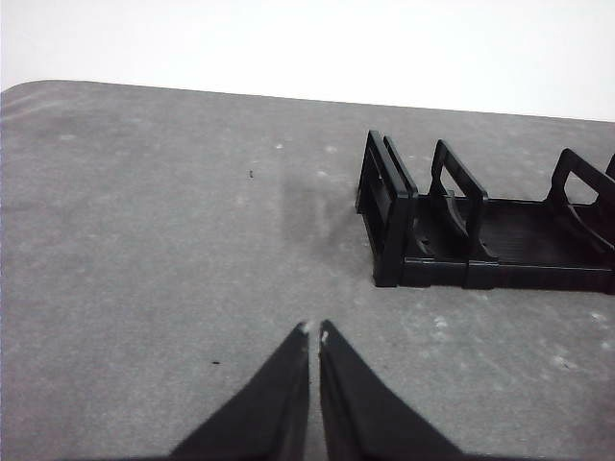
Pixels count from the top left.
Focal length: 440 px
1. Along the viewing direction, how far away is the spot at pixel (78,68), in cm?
That's 66.6 cm.
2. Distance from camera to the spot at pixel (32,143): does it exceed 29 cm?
yep
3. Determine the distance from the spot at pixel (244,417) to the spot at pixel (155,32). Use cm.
It comes to 69.0 cm.
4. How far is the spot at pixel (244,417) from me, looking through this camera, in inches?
That's 3.0 in.
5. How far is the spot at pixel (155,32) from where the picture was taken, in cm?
Depth: 64.3 cm.
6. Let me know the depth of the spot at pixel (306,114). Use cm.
The spot at pixel (306,114) sits about 64.6 cm away.
